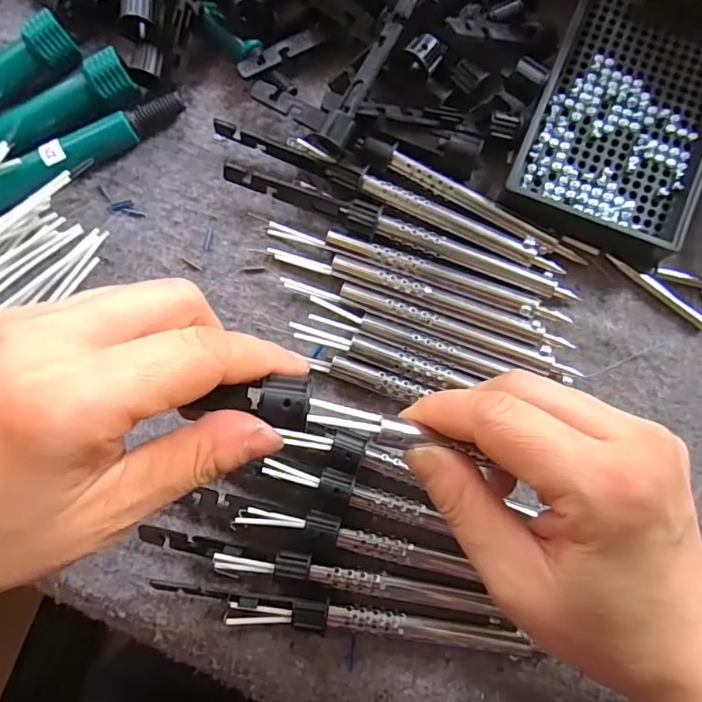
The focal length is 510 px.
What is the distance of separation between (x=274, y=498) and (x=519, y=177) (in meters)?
0.206

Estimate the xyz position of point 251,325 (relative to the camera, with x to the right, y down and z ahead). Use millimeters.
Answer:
(-52, -14, 274)

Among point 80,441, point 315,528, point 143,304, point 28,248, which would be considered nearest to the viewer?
point 80,441

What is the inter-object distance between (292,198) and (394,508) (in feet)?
0.545

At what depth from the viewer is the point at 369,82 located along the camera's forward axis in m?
0.259

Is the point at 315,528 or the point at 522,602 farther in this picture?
the point at 315,528

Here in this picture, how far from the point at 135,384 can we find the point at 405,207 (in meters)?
0.173

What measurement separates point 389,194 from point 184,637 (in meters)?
0.247

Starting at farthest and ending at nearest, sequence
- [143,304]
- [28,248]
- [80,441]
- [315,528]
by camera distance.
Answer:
[28,248] > [315,528] > [143,304] > [80,441]

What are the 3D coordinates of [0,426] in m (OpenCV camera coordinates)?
(-0.086, 0.018, 0.130)

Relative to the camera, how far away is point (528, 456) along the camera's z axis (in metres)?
0.158

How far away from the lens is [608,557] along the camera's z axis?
0.150 meters

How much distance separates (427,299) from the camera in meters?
0.259

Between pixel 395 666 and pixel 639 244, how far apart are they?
0.796 ft

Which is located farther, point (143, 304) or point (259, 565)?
point (259, 565)

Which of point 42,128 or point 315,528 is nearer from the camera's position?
point 315,528

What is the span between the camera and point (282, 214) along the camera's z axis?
0.926 feet

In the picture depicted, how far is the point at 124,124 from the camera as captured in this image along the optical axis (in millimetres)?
281

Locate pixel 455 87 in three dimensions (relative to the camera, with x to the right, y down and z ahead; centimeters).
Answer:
(5.5, -13.8, 26.7)

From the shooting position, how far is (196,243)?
0.283m

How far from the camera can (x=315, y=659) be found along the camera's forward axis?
24.8 centimetres

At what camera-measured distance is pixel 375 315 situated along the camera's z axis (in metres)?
0.263
